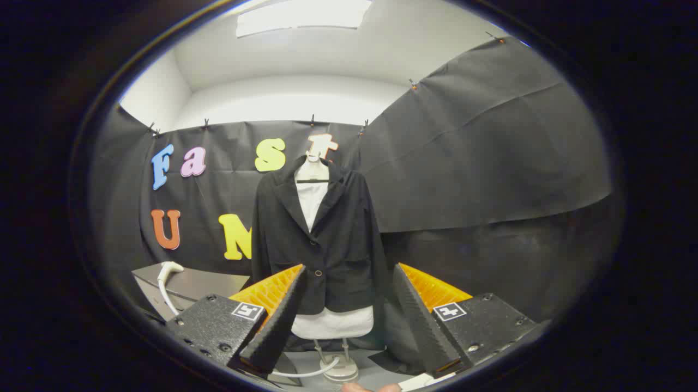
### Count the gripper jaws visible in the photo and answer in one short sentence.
There are two gripper jaws.

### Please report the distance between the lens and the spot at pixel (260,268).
0.499 m.

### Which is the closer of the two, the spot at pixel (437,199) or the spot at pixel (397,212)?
The spot at pixel (437,199).

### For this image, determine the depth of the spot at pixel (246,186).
0.890 m.

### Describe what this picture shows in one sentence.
A two-jawed gripper with orange and black fingers faces a black jacket over a white garment on a stand, in front of black cloth decorated with colorful letters.

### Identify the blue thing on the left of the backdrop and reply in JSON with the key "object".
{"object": "letter F"}

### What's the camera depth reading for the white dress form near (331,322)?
0.459 m.

